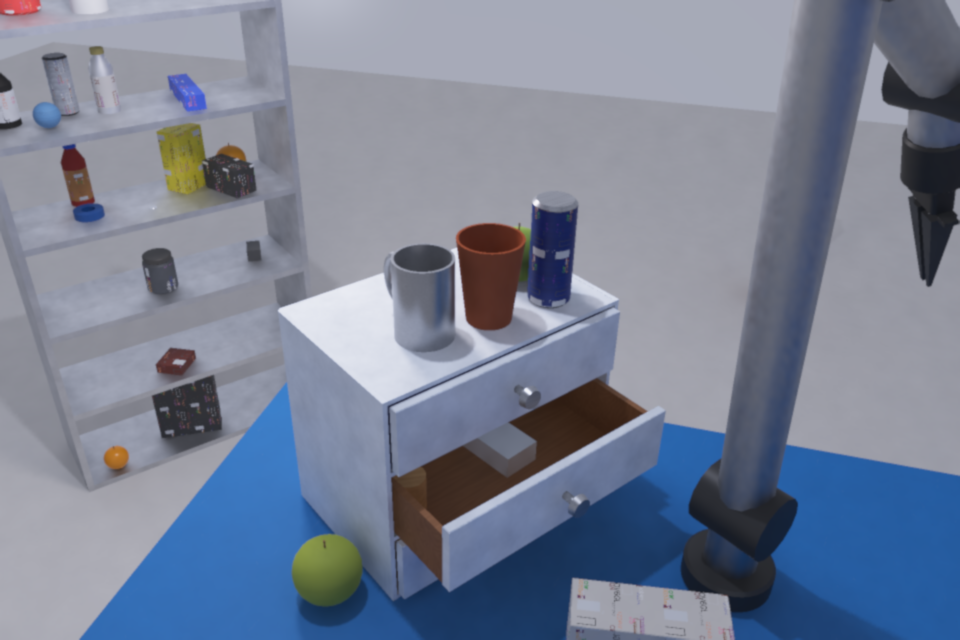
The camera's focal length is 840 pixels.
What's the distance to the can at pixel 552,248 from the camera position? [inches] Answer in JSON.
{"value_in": 38.2}

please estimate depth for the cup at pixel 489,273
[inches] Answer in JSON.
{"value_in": 36.3}

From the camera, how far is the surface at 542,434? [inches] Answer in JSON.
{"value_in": 43.8}

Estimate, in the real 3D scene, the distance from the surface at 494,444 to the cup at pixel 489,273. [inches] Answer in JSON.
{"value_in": 9.6}

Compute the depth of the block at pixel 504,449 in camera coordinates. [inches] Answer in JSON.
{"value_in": 41.0}

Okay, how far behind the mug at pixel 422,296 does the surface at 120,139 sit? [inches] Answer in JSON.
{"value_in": 143.7}

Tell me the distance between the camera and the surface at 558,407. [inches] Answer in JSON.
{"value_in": 45.8}

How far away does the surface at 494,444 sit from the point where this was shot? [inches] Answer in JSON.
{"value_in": 41.3}

